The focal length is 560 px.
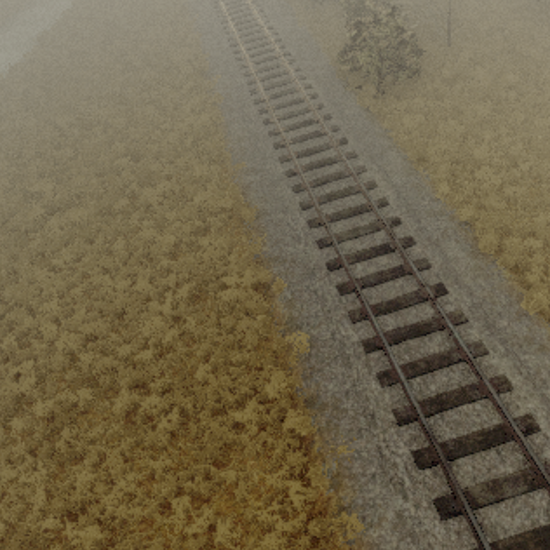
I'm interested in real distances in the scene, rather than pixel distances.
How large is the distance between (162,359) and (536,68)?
18.4 metres

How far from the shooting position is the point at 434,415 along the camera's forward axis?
1148 centimetres

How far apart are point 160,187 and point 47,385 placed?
850 cm

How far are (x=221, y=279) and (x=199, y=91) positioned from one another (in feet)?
45.0

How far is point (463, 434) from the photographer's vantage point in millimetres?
11066

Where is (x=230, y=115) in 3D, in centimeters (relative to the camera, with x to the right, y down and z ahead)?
(-185, -671, 2326)

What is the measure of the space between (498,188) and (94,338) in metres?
13.0

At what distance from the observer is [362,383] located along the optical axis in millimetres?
12421

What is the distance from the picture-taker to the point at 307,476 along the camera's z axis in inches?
454

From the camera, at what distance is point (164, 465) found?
40.5 ft

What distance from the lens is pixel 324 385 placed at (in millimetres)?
12741

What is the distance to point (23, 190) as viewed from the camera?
2285 cm

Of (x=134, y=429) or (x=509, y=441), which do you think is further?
(x=134, y=429)

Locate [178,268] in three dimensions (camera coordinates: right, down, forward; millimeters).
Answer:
(-2982, -208, 17254)

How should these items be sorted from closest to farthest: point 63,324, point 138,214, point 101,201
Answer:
point 63,324 → point 138,214 → point 101,201

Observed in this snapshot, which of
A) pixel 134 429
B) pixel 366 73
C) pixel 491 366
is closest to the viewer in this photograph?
pixel 491 366

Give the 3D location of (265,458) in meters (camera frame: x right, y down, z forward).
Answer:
(-0.21, 4.02, 12.35)

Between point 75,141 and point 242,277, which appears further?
point 75,141

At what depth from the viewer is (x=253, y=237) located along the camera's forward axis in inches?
685

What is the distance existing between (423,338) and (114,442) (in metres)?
7.75

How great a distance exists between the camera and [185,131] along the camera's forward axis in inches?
916

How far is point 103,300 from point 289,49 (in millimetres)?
16080

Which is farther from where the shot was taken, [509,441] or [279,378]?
[279,378]
